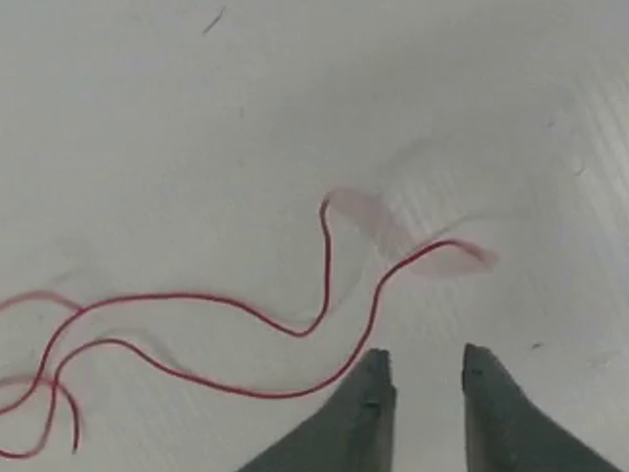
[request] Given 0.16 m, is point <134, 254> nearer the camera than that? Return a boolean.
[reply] false
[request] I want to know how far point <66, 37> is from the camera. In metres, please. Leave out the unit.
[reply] 0.324
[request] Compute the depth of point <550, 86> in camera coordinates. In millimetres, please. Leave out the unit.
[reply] 269
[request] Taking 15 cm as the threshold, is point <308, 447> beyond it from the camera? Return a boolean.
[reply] false
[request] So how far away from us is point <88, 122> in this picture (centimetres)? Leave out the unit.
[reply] 32.5
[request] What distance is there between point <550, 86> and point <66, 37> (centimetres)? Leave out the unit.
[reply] 19.3
